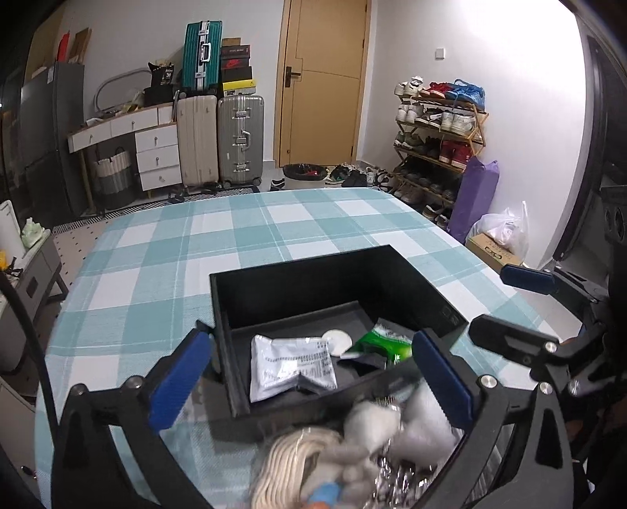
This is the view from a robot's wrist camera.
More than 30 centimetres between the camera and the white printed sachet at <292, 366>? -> No.
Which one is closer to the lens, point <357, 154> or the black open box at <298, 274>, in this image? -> That would be the black open box at <298, 274>.
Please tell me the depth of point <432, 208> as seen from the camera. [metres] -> It's about 1.496 metres away.
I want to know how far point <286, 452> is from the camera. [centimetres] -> Estimated at 12.0 centimetres.
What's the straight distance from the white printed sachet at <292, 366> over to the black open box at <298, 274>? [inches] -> ~3.2 inches
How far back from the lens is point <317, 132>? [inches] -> I'd estimate 85.4 inches.
